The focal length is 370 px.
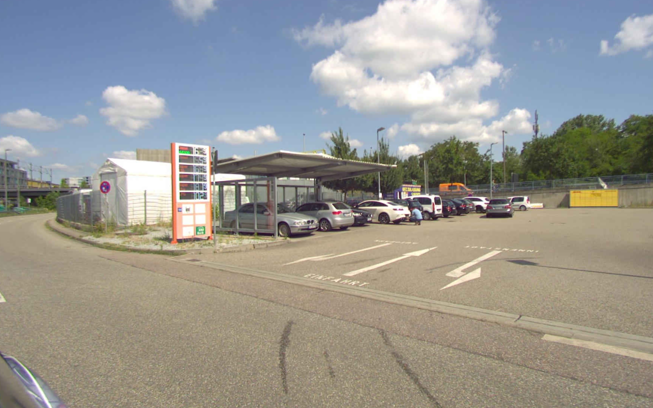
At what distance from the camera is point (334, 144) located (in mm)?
30264

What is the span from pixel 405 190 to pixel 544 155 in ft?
66.4

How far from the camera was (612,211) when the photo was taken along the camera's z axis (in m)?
35.0

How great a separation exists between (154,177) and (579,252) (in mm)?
20556

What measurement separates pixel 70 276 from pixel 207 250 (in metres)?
4.12

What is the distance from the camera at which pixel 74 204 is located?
2531 centimetres

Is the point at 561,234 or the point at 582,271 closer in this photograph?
the point at 582,271

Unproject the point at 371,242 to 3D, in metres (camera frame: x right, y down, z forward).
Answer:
(1.61, 1.35, 13.49)

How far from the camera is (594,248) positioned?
10159 mm

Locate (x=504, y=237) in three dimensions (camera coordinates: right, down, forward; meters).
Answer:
(6.32, 1.16, 13.17)

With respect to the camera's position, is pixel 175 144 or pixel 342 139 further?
pixel 342 139

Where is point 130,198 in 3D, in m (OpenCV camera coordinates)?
(-10.67, -0.29, 20.62)

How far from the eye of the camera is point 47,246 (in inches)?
628

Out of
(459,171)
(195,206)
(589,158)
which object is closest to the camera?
(195,206)

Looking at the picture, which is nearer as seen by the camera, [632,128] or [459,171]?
[459,171]

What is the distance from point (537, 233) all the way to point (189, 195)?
42.8ft

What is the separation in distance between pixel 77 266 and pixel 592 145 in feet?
298

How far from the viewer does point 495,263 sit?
8442 mm

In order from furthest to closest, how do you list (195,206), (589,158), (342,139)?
(589,158)
(342,139)
(195,206)

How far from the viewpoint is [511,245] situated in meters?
11.3

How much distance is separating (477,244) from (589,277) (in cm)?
511

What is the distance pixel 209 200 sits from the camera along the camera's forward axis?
14.6 m

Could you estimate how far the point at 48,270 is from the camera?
9.40 meters
